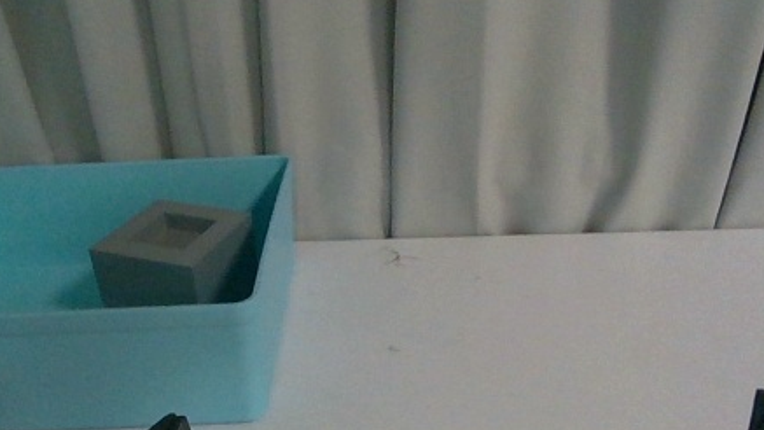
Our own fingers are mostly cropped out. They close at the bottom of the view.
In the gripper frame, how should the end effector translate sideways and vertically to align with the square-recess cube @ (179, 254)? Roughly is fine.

left: 0.16 m, down: 0.18 m

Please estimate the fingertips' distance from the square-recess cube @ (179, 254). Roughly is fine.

0.43 m

